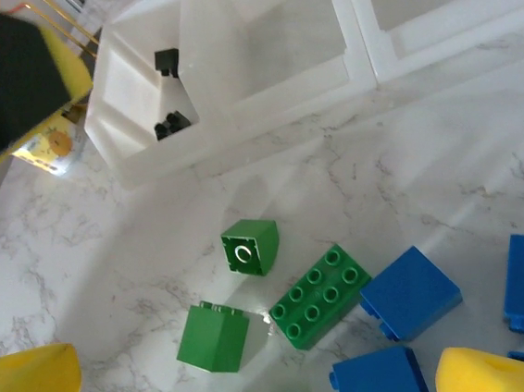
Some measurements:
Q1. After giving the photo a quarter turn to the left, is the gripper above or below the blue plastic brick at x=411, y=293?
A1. Below

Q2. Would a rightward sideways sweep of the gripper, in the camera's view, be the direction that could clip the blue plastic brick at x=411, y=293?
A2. Yes

